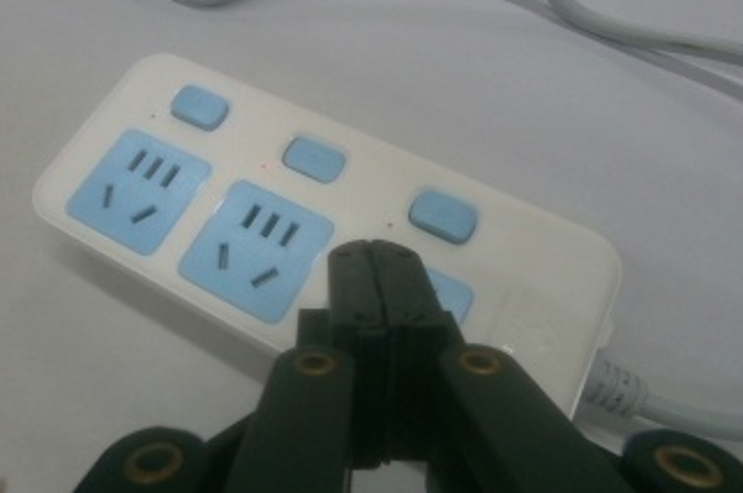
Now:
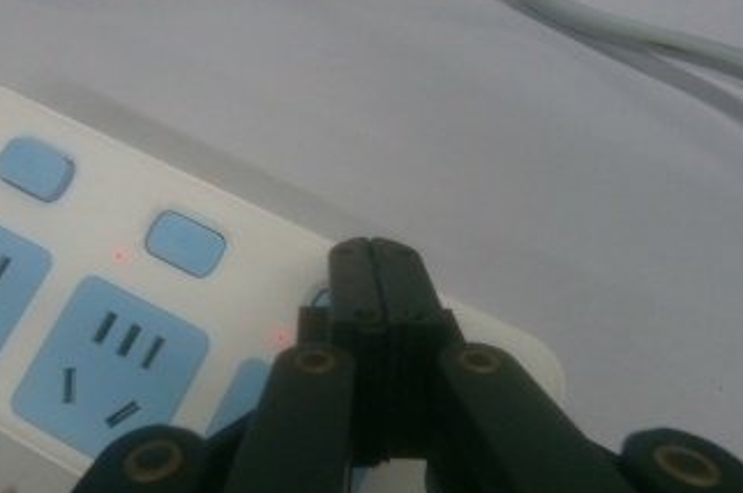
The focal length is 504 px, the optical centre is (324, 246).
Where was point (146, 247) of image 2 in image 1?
[284, 161]
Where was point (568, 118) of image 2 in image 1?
[607, 101]
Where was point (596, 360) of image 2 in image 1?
[645, 285]
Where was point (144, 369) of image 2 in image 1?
[282, 246]
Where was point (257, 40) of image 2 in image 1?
[353, 44]
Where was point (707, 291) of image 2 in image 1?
[738, 233]
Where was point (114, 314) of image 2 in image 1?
[258, 207]
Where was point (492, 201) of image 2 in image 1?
[547, 161]
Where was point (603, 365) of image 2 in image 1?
[651, 289]
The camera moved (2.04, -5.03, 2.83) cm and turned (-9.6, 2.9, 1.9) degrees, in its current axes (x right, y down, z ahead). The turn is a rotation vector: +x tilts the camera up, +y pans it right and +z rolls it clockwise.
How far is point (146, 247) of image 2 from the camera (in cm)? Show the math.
Match in image 1: (284, 161)
Lens distortion: small
Corrected for the turn = (284, 161) rotated by (9.6, -2.9, -1.9) degrees = (251, 72)
Parallax in y = 72 - 247 = -175 px
Pixels from centre = 72 - 246 = -174 px
Depth = (focal length × move down - pixels from centre × move ahead) / parallax = (504 × (-5.03) - (-174) × 2.83) / (-175) = (-2535.12 - (-492.42)) / (-175) = -2042.7 / (-175) = 11.7 cm
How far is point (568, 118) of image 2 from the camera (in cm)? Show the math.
Match in image 1: (607, 101)
Lens distortion: small
Corrected for the turn = (607, 101) rotated by (9.6, -2.9, -1.9) degrees = (585, 0)
Parallax in y = 0 - 118 = -118 px
Pixels from centre = 0 - 246 = -246 px
Depth = (focal length × move down - pixels from centre × move ahead) / parallax = (504 × (-5.03) - (-246) × 2.83) / (-118) = (-2535.12 - (-696.18)) / (-118) = -1838.94 / (-118) = 15.6 cm
